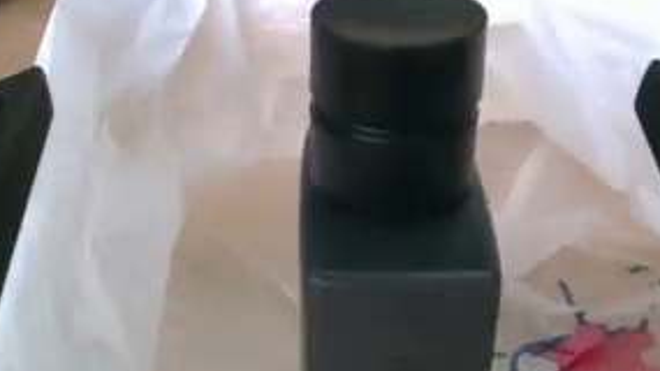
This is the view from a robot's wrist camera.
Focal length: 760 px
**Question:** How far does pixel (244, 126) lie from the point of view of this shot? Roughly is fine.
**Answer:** roughly 26 centimeters

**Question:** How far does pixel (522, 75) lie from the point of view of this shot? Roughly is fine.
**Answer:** roughly 24 centimeters

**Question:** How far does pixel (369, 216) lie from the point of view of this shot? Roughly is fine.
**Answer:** roughly 14 centimeters

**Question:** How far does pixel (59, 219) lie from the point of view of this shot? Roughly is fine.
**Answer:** roughly 17 centimeters

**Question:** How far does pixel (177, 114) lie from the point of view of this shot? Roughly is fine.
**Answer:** roughly 24 centimeters

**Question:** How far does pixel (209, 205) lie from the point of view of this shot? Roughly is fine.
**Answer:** roughly 27 centimeters

